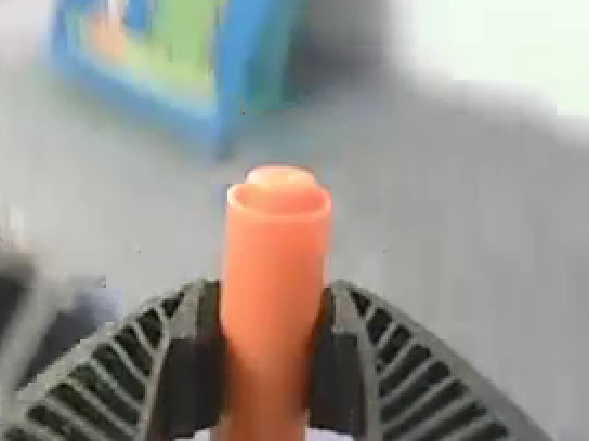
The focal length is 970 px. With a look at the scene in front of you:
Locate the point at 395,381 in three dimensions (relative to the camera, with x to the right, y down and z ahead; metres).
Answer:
(0.011, 0.017, 0.109)

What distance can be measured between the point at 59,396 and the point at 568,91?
540 millimetres

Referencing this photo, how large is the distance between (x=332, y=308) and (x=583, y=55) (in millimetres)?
498

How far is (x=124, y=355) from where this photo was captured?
0.360 feet

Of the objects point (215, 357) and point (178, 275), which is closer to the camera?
point (215, 357)

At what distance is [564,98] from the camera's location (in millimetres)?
602

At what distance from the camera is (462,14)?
0.623m

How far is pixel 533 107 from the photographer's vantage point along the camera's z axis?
0.595m

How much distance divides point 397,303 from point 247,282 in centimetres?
36.4

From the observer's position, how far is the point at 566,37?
57.9cm

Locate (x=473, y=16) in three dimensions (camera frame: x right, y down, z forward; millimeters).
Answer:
(115, -132, 617)

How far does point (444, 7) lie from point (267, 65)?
0.124m

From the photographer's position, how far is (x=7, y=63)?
2.342 feet

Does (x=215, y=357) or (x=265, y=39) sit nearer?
(x=215, y=357)

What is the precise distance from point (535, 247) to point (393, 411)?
0.408 m

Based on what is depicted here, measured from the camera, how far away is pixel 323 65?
0.660 meters

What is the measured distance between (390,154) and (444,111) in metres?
0.056

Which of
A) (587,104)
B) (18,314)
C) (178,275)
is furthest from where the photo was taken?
(587,104)

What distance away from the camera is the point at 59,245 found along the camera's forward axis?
0.539m

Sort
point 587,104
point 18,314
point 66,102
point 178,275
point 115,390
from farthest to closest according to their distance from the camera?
1. point 66,102
2. point 587,104
3. point 178,275
4. point 18,314
5. point 115,390

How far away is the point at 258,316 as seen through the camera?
11.8 cm

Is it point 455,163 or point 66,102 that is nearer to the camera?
point 455,163

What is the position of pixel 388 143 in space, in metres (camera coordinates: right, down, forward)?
(0.056, -0.046, 0.581)
